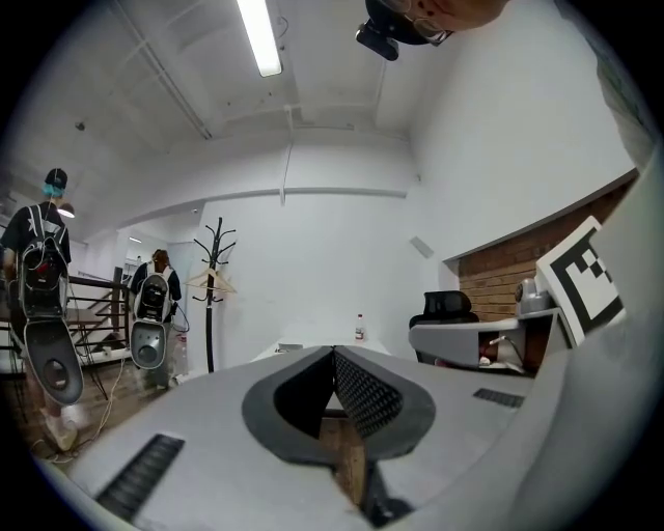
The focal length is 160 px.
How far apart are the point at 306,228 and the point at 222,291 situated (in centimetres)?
107.0

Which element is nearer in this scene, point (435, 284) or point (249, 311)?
point (435, 284)

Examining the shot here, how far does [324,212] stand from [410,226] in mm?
866

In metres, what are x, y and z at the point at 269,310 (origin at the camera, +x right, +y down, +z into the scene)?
(-0.566, 0.416, 1.332)

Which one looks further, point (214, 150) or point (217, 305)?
point (214, 150)

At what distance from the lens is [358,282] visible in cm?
134.7

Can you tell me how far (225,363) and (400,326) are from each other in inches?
67.74

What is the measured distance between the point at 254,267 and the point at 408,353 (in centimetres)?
162.1

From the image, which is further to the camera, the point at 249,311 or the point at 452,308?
the point at 249,311

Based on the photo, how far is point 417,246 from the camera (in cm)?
135.1

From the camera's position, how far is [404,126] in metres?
1.520

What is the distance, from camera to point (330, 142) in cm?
162.7

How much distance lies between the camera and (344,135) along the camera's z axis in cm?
164.5

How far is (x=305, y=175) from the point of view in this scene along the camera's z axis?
1537 millimetres

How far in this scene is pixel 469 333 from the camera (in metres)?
0.088

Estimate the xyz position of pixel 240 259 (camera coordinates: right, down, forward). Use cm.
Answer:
(-92.4, -5.1, 145.0)

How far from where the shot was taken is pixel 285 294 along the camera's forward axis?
135.7 cm
